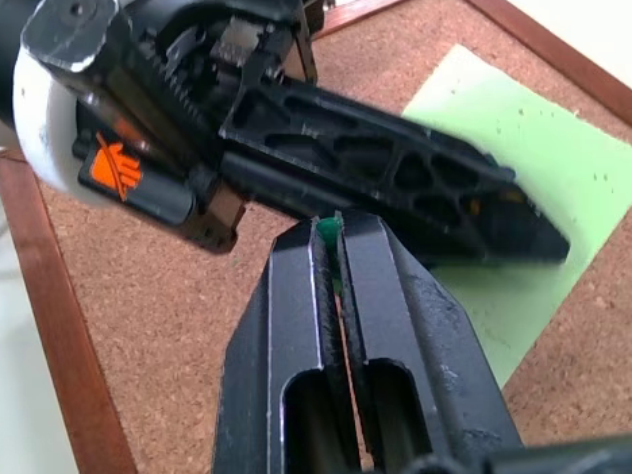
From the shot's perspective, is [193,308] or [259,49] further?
[193,308]

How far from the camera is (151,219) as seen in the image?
114 millimetres

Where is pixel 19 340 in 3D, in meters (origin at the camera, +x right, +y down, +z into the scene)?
(-0.114, 0.040, 0.200)

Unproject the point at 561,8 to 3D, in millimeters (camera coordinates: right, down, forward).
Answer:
(136, -127, 295)

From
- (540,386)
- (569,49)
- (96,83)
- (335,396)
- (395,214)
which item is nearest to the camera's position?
(335,396)

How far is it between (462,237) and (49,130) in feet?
0.292

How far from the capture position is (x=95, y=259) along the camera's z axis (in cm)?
22.2

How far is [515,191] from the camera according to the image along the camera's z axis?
109 mm

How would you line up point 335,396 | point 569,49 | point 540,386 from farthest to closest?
point 569,49 > point 540,386 > point 335,396

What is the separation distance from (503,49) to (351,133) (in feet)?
0.699

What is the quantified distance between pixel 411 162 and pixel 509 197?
0.021 m

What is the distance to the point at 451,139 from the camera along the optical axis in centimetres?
11.3

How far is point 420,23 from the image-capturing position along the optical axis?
11.86 inches

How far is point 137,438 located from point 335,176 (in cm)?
12.5

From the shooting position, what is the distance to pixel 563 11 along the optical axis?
0.963ft

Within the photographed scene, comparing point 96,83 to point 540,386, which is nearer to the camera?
point 96,83

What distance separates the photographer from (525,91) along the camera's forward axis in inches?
5.23

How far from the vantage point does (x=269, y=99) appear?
11.5cm

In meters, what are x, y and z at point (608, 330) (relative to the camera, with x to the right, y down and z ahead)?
(0.108, 0.034, 0.204)

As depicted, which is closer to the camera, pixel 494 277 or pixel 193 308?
pixel 494 277

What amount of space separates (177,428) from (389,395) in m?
0.138

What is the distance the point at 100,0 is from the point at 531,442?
0.181m

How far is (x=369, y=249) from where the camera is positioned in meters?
0.081
